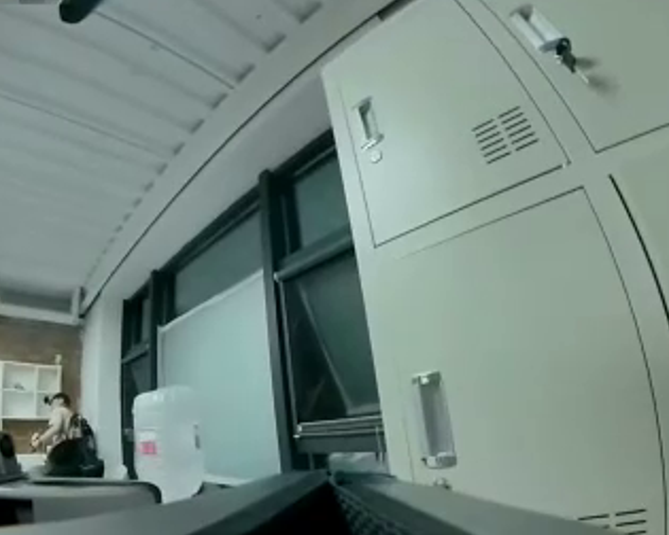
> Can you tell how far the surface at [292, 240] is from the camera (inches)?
approximately 70.5 in
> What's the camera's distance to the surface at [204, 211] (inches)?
approximately 85.2 in
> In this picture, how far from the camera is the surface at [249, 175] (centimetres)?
approximately 192.7 cm
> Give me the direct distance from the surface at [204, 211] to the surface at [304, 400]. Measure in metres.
approximately 1.494 m
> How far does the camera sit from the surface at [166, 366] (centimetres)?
approximately 234.7 cm
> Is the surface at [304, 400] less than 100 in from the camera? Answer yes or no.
yes
